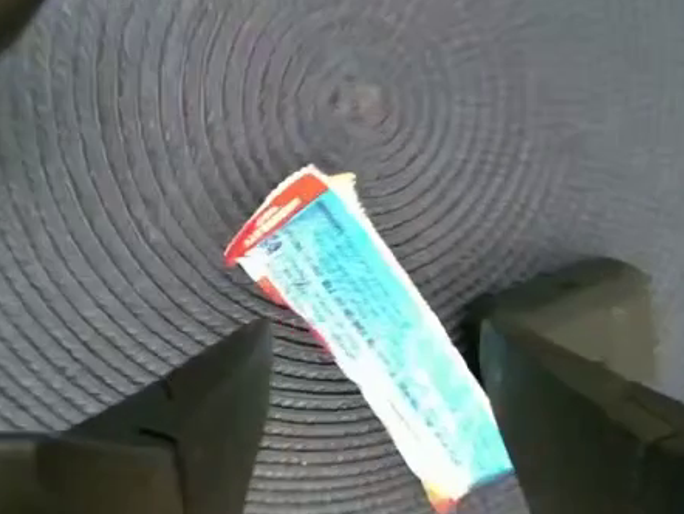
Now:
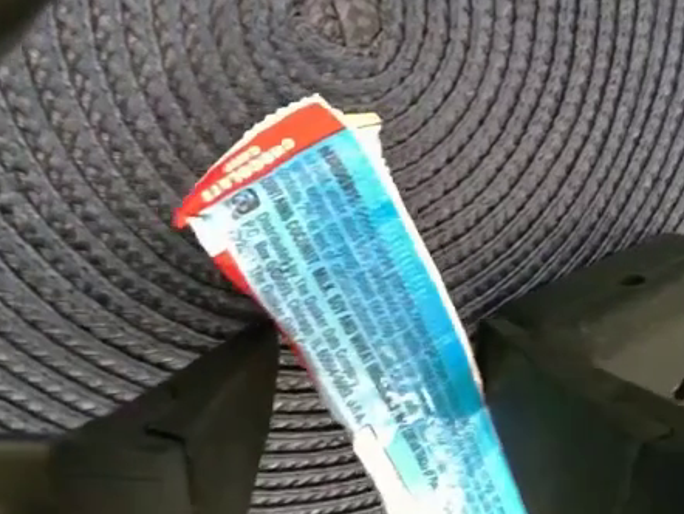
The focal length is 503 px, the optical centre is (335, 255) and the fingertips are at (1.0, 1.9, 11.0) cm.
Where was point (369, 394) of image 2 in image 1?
[371, 359]
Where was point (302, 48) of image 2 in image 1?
[336, 128]
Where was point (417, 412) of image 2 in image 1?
[406, 369]
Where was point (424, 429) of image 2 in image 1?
[413, 381]
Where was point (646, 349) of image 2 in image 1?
[575, 327]
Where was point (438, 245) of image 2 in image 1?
[428, 260]
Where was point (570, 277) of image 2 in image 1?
[527, 284]
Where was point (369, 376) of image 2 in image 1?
[368, 347]
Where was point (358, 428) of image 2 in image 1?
[365, 384]
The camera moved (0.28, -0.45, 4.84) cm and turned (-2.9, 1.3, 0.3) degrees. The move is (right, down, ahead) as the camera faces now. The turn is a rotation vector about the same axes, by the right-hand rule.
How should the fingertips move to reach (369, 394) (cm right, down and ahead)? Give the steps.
Match in image 1: (371, 359)
Lens distortion: small
Corrected for the turn = (371, 359) rotated by (2.9, -1.3, -0.3) degrees = (360, 332)
Parallax in y = 332 − 394 = -62 px
Pixels from centre = 332 − 255 = 77 px
Depth = (focal length × move down − pixels from centre × move ahead) / parallax = (503 × (-0.45) − 77 × 4.84) / (-62) = (-226.35 − 372.68) / (-62) = -599.03 / (-62) = 9.7 cm
Right of the camera = (x − centre x) × depth / focal length = (369 − 335) × 9.7 / 503 = 0.7 cm
Down from the camera = (y − centre y) × depth / focal length = (394 − 255) × 9.7 / 503 = 2.7 cm
Offset = (right, down, depth) − fingertips = (0.7, 2.7, 9.7) − (1.0, 1.9, 11.0) = (-0.3, 0.8, -1.3) cm
If I closed now, would that point be between the fingertips? yes
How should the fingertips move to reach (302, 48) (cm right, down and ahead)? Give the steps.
Match in image 1: (336, 128)
Lens distortion: small
Corrected for the turn = (336, 128) rotated by (2.9, -1.3, -0.3) degrees = (324, 101)
Parallax in y = 101 − 48 = 53 px
Pixels from centre = 101 − 255 = -154 px
Depth = (focal length × move down − pixels from centre × move ahead) / parallax = (503 × (-0.45) − (-154) × 4.84) / 53 = (-226.35 − (-745.36)) / 53 = 519.01 / 53 = 9.8 cm
Right of the camera = (x − centre x) × depth / focal length = (302 − 335) × 9.8 / 503 = -0.6 cm
Down from the camera = (y − centre y) × depth / focal length = (48 − 255) × 9.8 / 503 = -4.0 cm
Offset = (right, down, depth) − fingertips = (-0.6, -4.0, 9.8) − (1.0, 1.9, 11.0) = (-1.6, -5.9, -1.2) cm
If I closed now, would that point be between the fingertips? no
